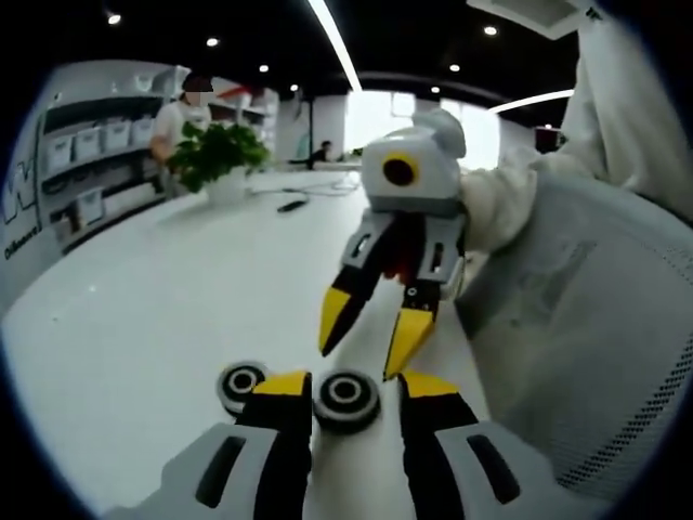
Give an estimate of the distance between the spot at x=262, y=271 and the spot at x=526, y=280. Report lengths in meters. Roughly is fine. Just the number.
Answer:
0.31
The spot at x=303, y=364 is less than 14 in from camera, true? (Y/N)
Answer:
Y.
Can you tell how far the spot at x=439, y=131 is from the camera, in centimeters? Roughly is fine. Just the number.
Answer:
14
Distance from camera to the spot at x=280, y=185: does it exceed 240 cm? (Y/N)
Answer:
N.
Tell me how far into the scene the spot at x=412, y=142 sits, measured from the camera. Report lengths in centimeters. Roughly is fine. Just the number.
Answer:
14
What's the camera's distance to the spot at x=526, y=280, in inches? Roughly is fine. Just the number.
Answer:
7
